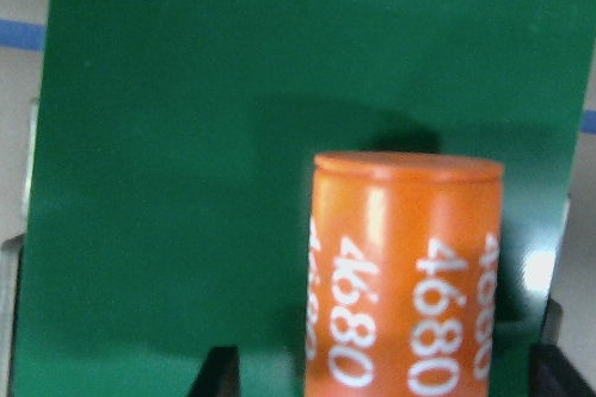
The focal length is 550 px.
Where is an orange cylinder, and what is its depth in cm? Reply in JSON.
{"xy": [406, 224], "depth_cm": 12.1}
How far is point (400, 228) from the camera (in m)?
0.12
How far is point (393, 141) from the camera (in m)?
0.15
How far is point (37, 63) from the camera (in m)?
0.21
